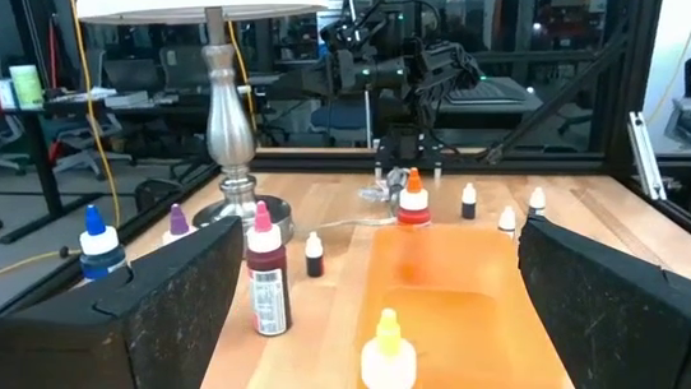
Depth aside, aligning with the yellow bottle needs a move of 11 mm to the right and 97 mm down.
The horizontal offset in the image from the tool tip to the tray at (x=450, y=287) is 95 mm to the right.
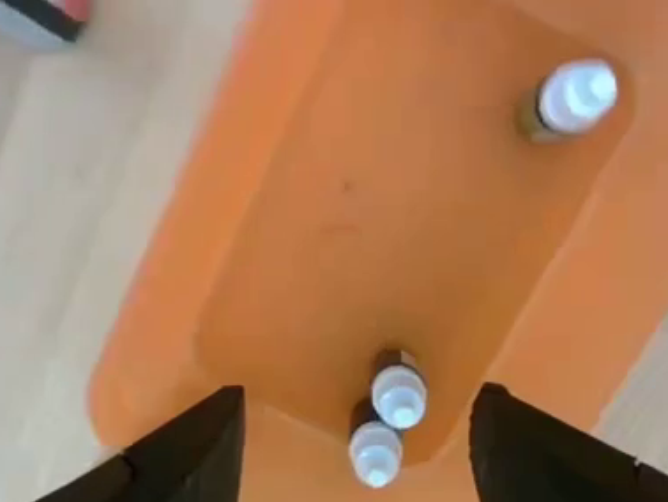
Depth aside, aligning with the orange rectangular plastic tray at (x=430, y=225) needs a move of 39 mm to the right and 16 mm up.
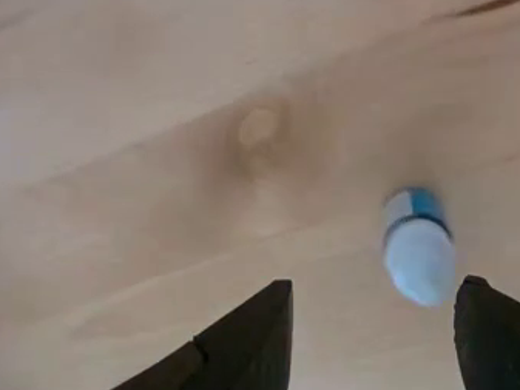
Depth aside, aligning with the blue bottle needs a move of 17 mm to the right and 3 mm up.
